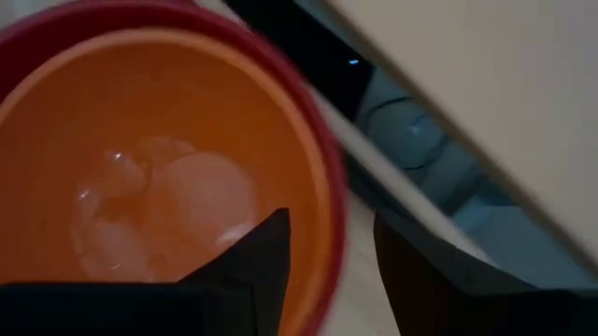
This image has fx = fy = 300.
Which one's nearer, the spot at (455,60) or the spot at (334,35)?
the spot at (455,60)
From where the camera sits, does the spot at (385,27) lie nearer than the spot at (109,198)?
no
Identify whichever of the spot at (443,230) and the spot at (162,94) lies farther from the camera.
the spot at (443,230)
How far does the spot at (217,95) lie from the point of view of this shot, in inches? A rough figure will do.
approx. 7 inches
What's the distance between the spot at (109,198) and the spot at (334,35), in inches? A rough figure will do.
approx. 9 inches
